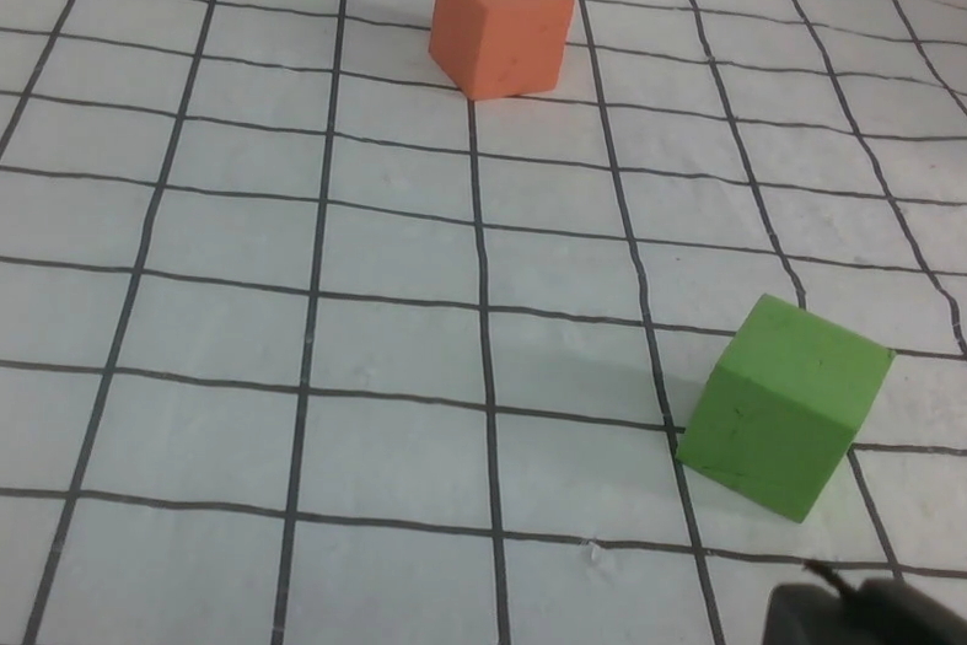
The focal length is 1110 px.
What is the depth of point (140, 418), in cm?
26.4
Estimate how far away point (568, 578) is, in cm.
24.8
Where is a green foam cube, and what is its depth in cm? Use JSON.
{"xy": [782, 422], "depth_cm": 25.6}
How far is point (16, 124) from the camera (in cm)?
34.4
